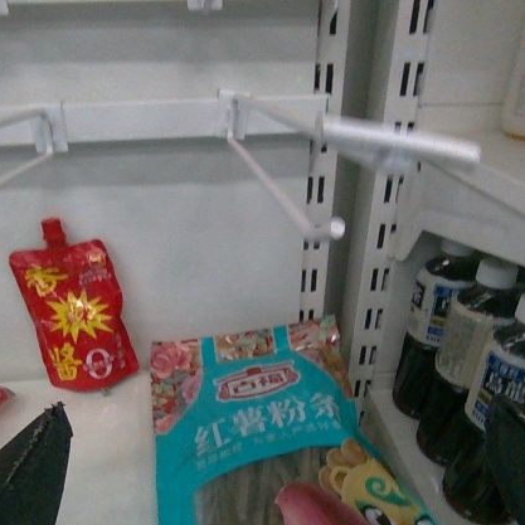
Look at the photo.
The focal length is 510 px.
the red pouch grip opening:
0.09 meters
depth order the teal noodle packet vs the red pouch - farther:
The red pouch
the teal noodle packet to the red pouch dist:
0.26 meters
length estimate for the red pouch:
0.18 meters
